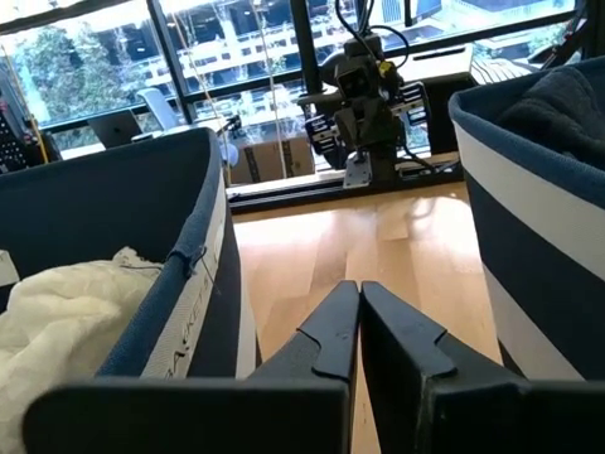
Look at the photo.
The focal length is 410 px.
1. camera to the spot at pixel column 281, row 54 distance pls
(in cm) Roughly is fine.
Close to 331 cm.
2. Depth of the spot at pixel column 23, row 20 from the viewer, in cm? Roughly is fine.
I'd estimate 324 cm.
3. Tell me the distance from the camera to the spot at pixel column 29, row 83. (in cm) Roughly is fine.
340 cm or so.
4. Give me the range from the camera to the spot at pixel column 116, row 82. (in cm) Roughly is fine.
It's roughly 339 cm from the lens.
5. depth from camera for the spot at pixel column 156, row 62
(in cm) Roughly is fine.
335 cm or so.
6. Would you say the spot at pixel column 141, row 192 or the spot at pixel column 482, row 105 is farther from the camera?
The spot at pixel column 141, row 192, it's more distant.
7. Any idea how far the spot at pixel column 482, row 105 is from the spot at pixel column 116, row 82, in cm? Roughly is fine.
373 cm
